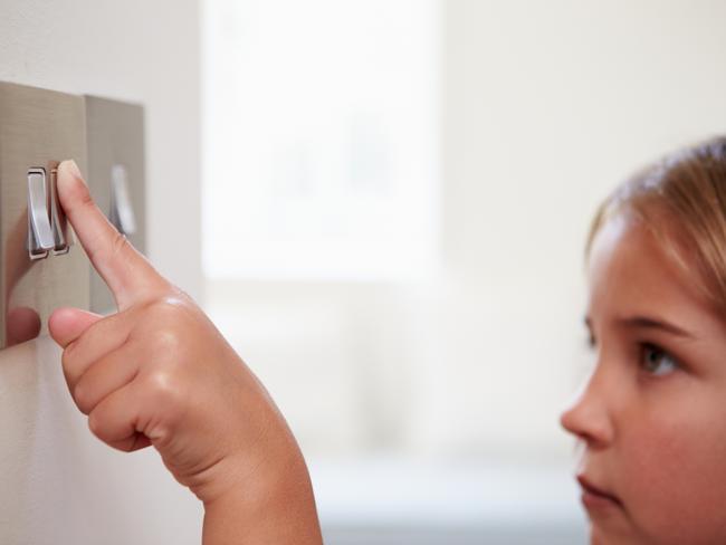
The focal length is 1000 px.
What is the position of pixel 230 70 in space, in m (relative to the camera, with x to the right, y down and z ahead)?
(-0.50, -0.76, 3.78)

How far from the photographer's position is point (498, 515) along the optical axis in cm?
266

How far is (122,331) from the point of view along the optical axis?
420mm

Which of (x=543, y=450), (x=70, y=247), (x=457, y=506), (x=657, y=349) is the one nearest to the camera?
(x=70, y=247)

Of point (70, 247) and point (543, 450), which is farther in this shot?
point (543, 450)

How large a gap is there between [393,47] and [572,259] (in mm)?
1038

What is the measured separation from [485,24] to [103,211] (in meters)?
3.30

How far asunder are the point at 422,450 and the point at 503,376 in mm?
396

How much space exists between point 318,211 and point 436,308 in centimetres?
60

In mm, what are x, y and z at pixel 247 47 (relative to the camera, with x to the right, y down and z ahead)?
(-434, -846, 3762)

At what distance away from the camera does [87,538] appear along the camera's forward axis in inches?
20.0

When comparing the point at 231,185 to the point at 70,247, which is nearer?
the point at 70,247

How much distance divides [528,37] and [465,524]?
72.3 inches

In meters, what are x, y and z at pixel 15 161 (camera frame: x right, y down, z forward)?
(-0.14, -0.04, 0.40)

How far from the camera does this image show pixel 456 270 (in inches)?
147

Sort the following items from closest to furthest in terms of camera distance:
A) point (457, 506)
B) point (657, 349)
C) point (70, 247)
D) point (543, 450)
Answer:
1. point (70, 247)
2. point (657, 349)
3. point (457, 506)
4. point (543, 450)

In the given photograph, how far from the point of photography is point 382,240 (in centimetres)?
384

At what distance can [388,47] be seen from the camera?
12.4 feet

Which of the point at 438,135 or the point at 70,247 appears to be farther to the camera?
the point at 438,135

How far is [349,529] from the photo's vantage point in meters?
2.67

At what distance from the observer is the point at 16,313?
1.34 ft

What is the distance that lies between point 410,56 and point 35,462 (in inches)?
136

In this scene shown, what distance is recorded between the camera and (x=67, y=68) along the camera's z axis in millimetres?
464
